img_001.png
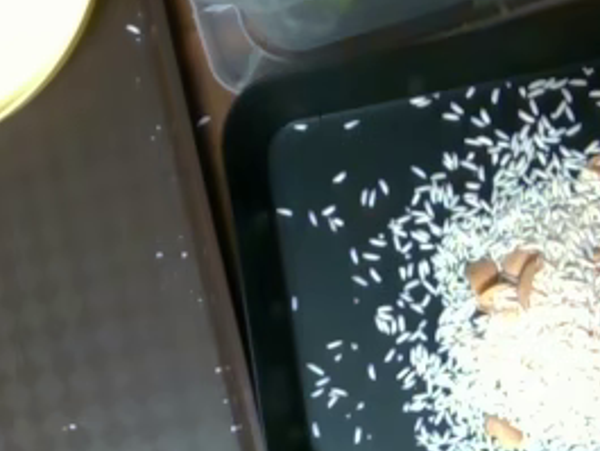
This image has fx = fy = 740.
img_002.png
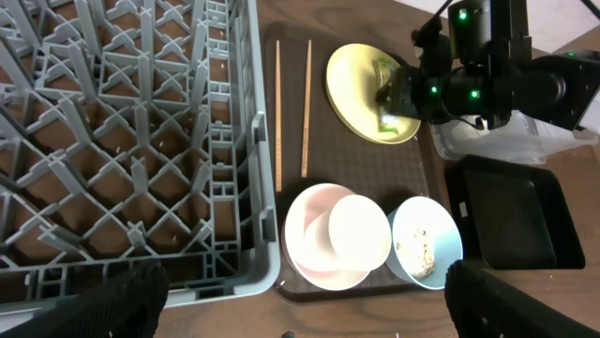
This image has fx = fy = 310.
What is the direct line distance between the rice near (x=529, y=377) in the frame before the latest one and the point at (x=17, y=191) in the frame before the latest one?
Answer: Somewhere around 23.7 cm.
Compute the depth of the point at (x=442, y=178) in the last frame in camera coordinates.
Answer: It's 51.7 cm away.
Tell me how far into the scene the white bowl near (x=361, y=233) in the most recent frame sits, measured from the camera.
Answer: Somewhere near 31.8 cm.
